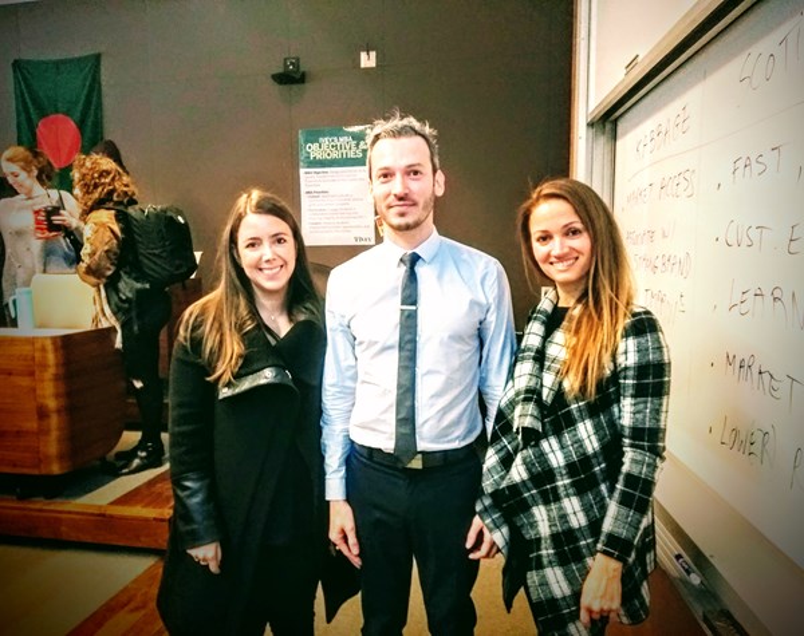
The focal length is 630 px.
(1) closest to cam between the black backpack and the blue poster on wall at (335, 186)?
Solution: Going with the black backpack.
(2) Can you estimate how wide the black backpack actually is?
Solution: Looks like 0.34 meters.
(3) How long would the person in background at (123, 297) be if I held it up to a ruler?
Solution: around 1.56 meters
